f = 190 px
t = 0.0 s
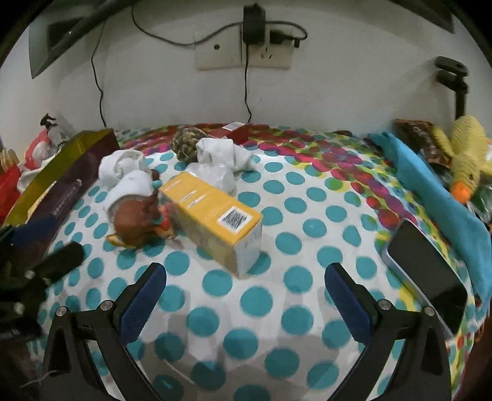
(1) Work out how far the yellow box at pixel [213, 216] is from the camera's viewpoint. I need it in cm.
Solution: 12.4 centimetres
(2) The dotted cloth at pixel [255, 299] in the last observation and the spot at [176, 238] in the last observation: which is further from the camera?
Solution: The spot at [176, 238] in the last observation
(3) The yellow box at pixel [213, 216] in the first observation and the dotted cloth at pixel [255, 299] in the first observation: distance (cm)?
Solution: 7.0 centimetres
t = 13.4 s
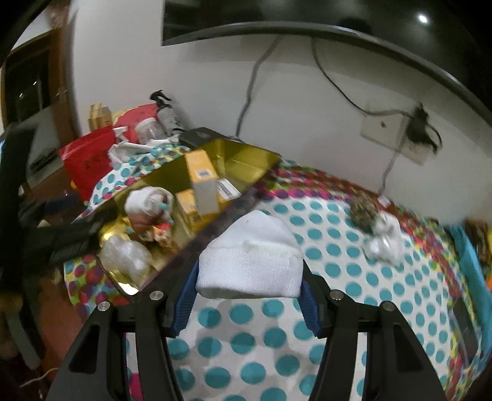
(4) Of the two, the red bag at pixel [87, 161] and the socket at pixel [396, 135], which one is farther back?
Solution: The red bag
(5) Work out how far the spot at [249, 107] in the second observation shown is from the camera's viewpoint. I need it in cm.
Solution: 43.6 centimetres
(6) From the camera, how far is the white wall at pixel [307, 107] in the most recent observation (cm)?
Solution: 36.6 centimetres
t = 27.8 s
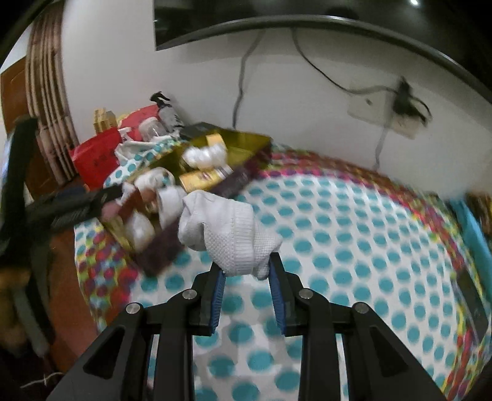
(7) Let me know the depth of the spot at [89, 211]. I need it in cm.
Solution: 12.5 centimetres
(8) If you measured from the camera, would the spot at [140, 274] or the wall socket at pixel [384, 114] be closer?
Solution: The spot at [140, 274]
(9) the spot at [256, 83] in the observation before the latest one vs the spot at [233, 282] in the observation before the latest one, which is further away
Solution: The spot at [256, 83] in the observation before the latest one
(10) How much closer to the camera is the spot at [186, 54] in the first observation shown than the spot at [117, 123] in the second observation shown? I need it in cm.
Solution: 26.2 centimetres
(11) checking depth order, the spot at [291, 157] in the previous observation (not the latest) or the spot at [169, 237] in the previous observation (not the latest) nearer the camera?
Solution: The spot at [169, 237] in the previous observation (not the latest)
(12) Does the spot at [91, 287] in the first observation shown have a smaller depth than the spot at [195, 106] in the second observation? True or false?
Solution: True
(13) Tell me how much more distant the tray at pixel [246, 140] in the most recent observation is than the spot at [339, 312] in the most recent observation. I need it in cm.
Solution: 34.1 centimetres
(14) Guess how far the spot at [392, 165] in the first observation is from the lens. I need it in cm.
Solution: 25.4 centimetres
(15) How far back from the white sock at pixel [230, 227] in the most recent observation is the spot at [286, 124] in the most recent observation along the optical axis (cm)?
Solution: 33.4 centimetres
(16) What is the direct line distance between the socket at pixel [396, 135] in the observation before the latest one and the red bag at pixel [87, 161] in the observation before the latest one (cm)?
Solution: 72.2 centimetres
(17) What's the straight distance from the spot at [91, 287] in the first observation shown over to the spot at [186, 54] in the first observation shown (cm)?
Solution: 38.9 centimetres
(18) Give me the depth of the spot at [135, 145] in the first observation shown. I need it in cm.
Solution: 32.0 centimetres
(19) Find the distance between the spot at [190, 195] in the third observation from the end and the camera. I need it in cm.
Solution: 13.8 centimetres
